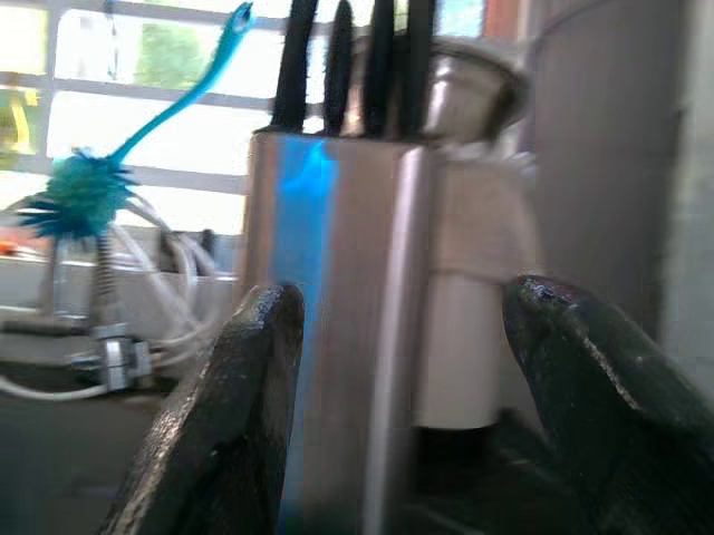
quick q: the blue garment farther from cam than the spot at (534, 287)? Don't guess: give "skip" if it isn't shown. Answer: skip
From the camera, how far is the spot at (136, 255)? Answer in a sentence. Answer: It's 22.7 inches away.
